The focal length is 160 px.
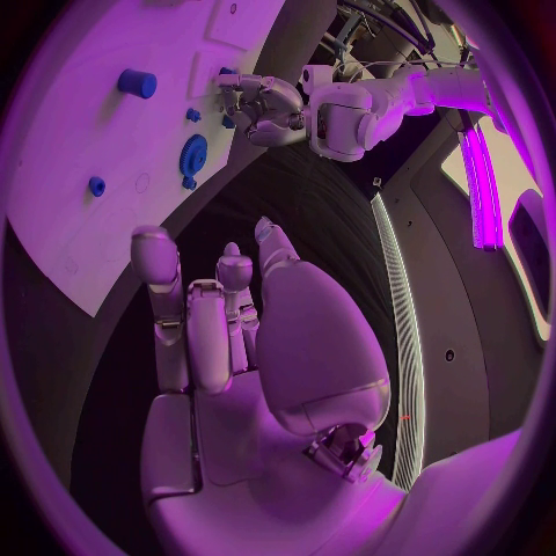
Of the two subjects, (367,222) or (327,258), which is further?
(367,222)

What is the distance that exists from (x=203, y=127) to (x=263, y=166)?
104.4cm

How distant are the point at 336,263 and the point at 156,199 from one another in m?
1.127

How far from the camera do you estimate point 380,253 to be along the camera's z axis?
5.731ft

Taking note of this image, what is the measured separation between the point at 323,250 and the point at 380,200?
7.067ft

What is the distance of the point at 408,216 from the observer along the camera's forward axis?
65.06 inches

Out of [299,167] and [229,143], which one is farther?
[299,167]

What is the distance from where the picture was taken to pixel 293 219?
3.420 ft

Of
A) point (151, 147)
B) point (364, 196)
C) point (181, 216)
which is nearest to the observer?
point (151, 147)

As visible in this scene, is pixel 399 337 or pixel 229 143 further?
pixel 399 337

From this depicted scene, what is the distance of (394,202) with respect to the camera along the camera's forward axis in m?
2.009

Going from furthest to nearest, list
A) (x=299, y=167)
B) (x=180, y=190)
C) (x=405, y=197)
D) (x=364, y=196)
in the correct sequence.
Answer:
(x=364, y=196), (x=405, y=197), (x=299, y=167), (x=180, y=190)

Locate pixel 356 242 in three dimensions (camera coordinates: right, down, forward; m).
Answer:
(0.839, -0.284, 1.437)

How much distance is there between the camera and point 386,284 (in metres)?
1.491

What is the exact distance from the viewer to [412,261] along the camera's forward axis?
1.361 meters

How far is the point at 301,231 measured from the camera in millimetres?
1038

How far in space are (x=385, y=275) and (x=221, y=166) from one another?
6.230 feet

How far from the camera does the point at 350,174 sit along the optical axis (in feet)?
7.268

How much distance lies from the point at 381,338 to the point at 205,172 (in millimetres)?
1433

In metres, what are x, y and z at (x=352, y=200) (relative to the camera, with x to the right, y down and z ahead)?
(1.107, -0.857, 1.915)

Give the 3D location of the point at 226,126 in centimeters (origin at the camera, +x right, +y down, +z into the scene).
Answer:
(-9.1, -23.6, 24.3)

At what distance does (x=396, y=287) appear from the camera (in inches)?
56.21

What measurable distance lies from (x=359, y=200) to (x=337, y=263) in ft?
5.272
